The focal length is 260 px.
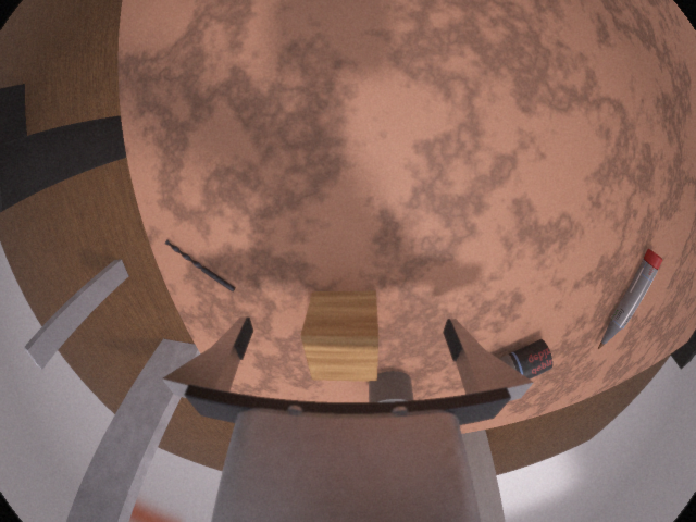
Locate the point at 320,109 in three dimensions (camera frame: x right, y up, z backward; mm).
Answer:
(-12, 65, -97)

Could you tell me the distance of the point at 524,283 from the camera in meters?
0.135

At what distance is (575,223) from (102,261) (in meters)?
1.717

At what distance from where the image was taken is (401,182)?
0.112 metres

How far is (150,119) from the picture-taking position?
9.6cm

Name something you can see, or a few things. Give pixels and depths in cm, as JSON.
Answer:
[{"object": "cylinder", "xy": [390, 387], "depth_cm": 16.4}, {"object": "battery", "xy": [531, 359], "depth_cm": 14.5}, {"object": "marker", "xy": [633, 295], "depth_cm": 12.1}, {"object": "cube", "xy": [342, 336], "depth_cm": 11.2}]

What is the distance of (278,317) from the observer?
15.6 cm

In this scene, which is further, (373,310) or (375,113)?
(373,310)

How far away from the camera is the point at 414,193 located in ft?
0.374

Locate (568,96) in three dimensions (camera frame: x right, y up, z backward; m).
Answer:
(0.113, 0.084, -0.079)

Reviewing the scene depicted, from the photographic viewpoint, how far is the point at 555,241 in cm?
12.0

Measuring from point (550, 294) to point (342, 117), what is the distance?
0.168 m

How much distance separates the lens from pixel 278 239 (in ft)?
0.424

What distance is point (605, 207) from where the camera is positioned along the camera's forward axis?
0.104 metres

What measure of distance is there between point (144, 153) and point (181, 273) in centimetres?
7.9

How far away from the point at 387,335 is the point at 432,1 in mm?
184

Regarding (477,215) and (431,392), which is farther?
(431,392)

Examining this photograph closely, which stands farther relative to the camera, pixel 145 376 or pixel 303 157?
pixel 145 376
